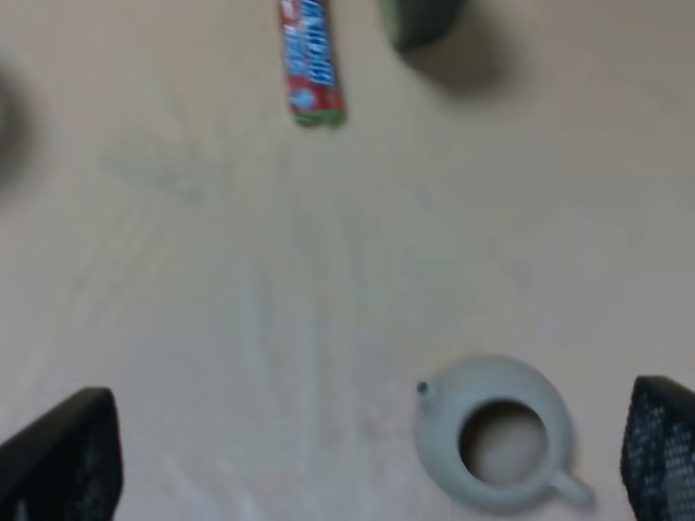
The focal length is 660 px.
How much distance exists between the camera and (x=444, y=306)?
1.358ft

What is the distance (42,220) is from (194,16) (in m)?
0.15

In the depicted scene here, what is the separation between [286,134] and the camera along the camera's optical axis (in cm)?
40.9

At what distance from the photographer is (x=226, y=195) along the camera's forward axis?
406mm

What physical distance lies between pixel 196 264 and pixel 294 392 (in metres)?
0.10

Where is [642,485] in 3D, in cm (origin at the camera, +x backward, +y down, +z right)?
(-10.9, 3.7, 4.8)

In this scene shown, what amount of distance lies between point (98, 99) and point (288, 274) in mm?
155

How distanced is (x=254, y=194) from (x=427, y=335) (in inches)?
5.45

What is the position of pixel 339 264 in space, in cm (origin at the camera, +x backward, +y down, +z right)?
(-41.0, 0.2, -0.6)

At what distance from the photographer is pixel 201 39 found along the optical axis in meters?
0.41

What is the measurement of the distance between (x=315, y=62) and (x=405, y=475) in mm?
258

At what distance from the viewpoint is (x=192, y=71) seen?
0.41 metres

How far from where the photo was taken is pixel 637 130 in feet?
1.38

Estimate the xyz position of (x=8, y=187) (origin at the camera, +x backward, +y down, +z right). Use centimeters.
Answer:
(-39.9, -4.4, -20.4)

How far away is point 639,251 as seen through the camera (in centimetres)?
42.0

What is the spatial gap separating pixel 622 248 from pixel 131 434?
32.4 centimetres

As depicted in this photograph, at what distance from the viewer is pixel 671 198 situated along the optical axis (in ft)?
1.38

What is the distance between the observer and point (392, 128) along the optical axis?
412 millimetres
